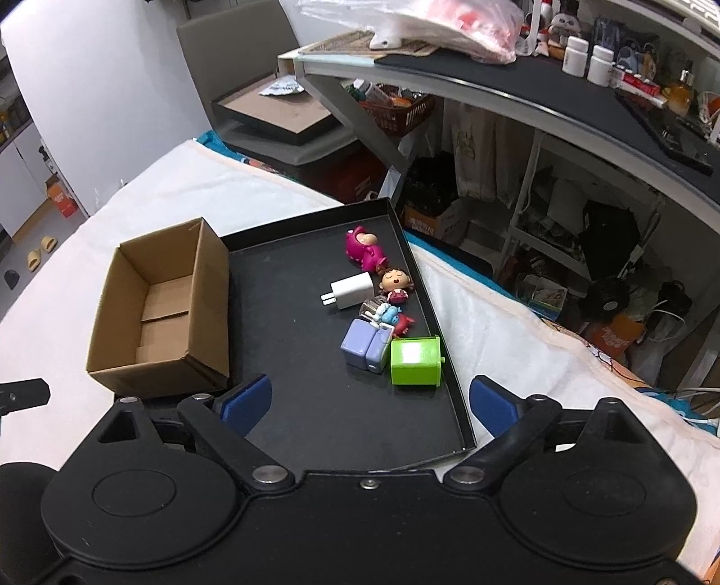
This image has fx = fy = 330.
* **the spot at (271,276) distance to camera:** 43cm
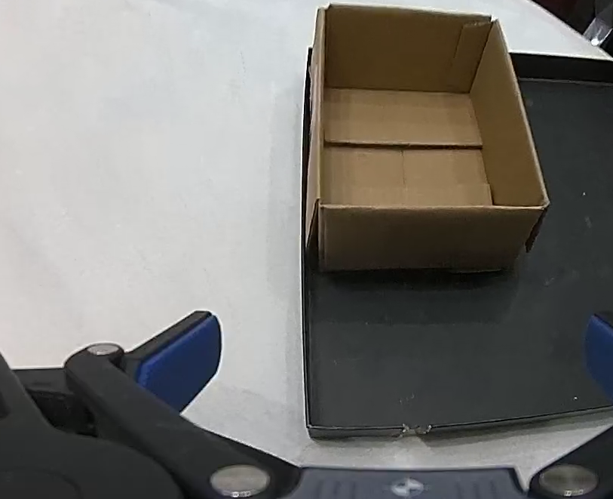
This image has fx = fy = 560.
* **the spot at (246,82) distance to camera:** 51cm
